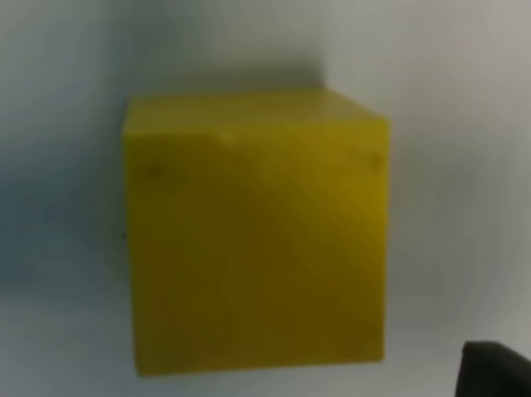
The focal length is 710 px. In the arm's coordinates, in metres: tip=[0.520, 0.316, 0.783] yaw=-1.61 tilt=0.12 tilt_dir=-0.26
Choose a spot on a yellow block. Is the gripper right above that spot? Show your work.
Yellow block: pixel (252, 230)
Where the gripper would land: (197, 367)
Gap right in the image ≈ 0.009 m
Gap up in the image ≈ 0.026 m
Image right, in the arm's axes = (cos(yaw), sin(yaw)) = (cos(-1.61), sin(-1.61)) = (-0.039, -0.999)
Image up, in the arm's axes = (-sin(yaw), cos(yaw)) = (0.999, -0.039)
Move = gap right · image right + gap up · image up = 0.009 · (-0.039, -0.999) + 0.026 · (0.999, -0.039) = (0.026, -0.010) m
New position = tip + move = (0.520, 0.316) + (0.026, -0.010) = (0.546, 0.306) m
Length of the move = √(0.026² + (-0.010)²) = 0.028 m
Lined up (within 0.02 m)? 0.028 ≥ 0.02, so no
